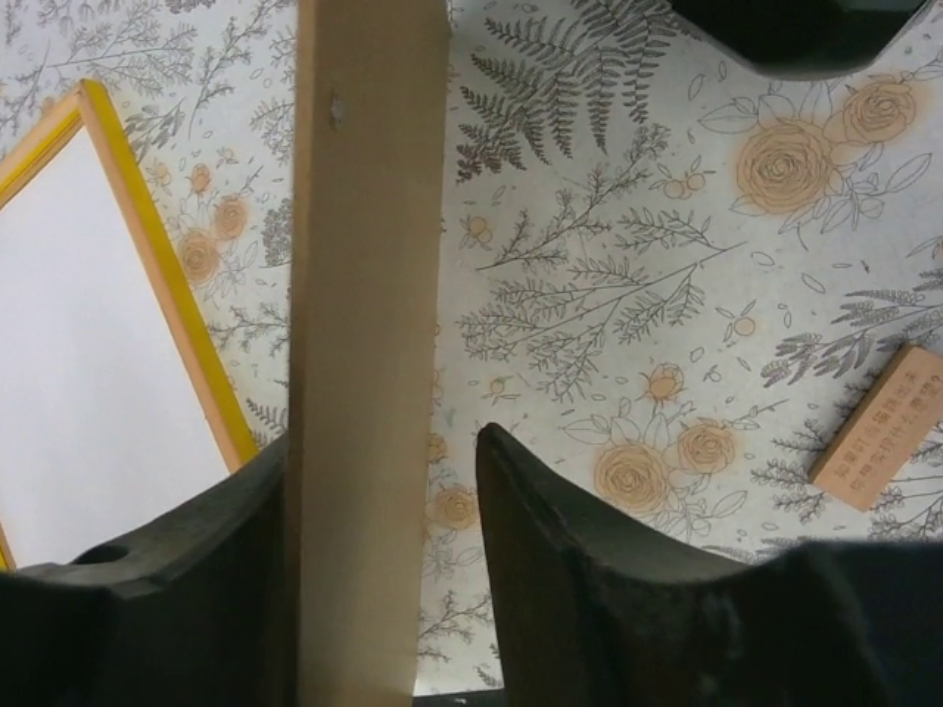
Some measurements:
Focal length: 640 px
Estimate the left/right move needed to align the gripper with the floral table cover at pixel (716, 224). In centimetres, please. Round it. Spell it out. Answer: Right sixteen centimetres.
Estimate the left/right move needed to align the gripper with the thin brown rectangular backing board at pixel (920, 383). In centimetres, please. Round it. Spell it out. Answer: Right twenty-three centimetres.
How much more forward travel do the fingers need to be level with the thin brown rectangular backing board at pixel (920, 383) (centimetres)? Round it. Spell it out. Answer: Nine centimetres.
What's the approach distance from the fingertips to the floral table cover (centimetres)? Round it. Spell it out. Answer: Seventeen centimetres.
